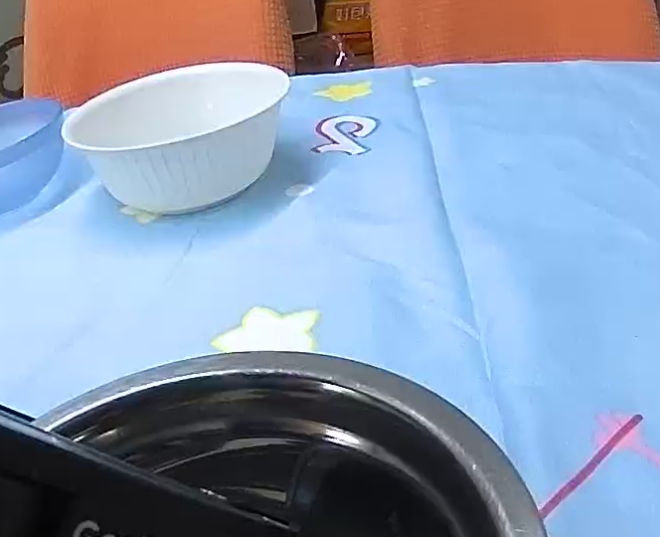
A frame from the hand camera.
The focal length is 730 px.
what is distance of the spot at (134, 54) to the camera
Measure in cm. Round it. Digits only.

91

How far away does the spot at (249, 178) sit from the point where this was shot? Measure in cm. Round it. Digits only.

36

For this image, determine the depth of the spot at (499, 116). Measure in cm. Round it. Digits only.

42

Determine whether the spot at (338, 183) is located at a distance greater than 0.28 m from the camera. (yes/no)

yes

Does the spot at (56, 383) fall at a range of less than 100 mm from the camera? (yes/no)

no

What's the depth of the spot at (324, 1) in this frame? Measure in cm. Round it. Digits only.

122

